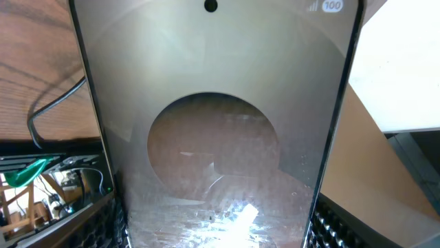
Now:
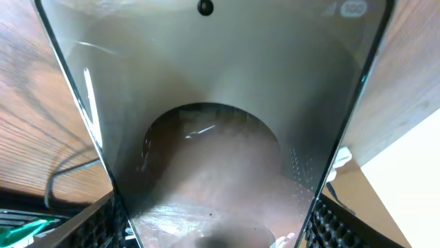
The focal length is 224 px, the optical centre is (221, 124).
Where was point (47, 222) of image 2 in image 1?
[47, 160]
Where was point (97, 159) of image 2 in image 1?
[67, 95]
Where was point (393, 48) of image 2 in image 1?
out of view
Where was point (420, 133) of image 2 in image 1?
[387, 12]
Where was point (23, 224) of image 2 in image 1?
[25, 166]
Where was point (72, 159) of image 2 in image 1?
[41, 100]
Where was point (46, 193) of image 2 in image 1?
[33, 136]
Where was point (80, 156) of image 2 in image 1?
[48, 95]
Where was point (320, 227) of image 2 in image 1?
on the gripper
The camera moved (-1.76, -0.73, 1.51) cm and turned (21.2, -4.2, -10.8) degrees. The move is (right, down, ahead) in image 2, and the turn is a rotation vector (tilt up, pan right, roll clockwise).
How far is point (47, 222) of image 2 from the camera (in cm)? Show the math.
Match in image 1: (47, 160)
Lens distortion: small
Corrected for the turn = (47, 160) rotated by (-21.2, 4.2, 10.8) degrees = (44, 213)
Shift in y = 213 − 222 = -9 px, too small to triangulate
Depth ≈ 31.7 cm
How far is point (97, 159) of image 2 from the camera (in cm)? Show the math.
Match in image 1: (67, 95)
Lens distortion: small
Corrected for the turn = (67, 95) rotated by (-21.2, 4.2, 10.8) degrees = (90, 152)
Shift in x = 90 − 97 = -7 px, too small to triangulate
Depth ≈ 26.1 cm
